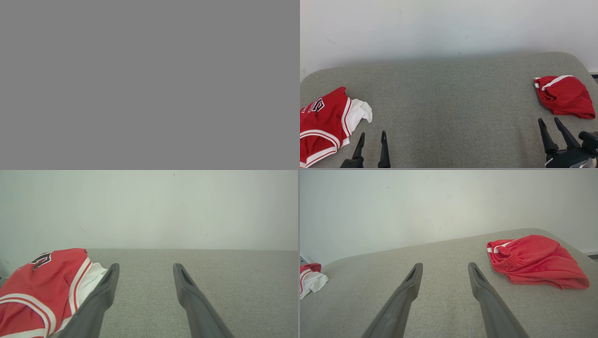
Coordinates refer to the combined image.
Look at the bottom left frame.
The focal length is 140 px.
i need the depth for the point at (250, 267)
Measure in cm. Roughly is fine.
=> 37 cm
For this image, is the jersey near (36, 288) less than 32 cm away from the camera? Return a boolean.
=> True
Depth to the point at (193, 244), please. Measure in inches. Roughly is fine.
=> 25 in
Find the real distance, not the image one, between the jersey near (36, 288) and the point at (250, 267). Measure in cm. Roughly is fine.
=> 48 cm
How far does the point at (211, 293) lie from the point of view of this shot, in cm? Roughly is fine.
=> 28 cm
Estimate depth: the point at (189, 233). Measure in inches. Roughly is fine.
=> 24 in
